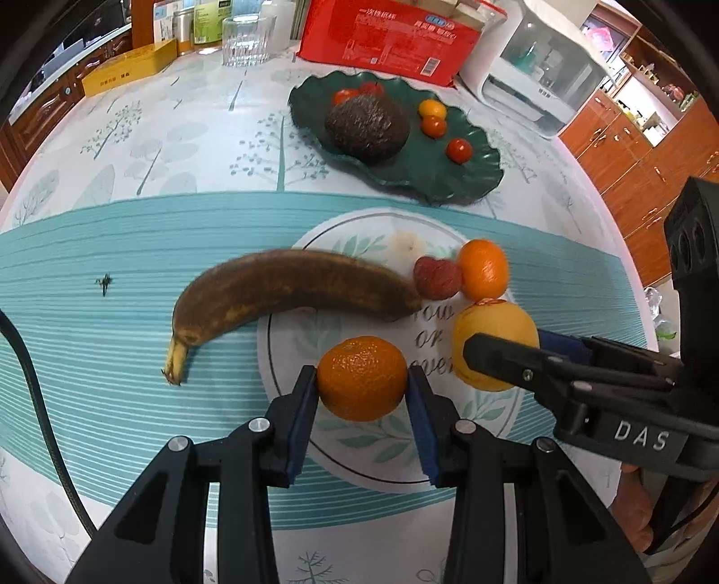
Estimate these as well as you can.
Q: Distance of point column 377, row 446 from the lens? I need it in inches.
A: around 5.8 inches
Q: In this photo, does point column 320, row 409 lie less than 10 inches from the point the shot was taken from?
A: yes
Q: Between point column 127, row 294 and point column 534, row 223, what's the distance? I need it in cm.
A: around 39.9 centimetres
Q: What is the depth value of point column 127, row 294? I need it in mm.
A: around 137 millimetres
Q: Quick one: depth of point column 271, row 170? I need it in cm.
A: around 20.1 centimetres
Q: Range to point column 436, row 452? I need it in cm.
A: around 6.9 centimetres
